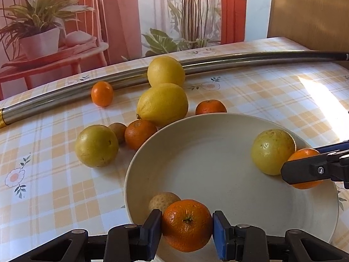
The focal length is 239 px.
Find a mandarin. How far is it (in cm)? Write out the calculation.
Location: (186, 225)
Edges: (187, 199), (187, 252)
Size in the image = 252 - 199 = 53 px
Physical size: about 3.3 cm
Depth = focal length * physical size / size in the image = 239 * 3.3 / 53 = 14.9 cm
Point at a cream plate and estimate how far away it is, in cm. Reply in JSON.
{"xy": [222, 166], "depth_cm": 24.5}
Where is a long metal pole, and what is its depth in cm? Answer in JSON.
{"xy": [238, 59], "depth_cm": 41.4}
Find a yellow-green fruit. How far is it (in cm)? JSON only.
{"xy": [96, 149], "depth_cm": 22.6}
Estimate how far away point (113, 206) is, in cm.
21.8
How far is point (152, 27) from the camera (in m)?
0.695
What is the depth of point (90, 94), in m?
0.351
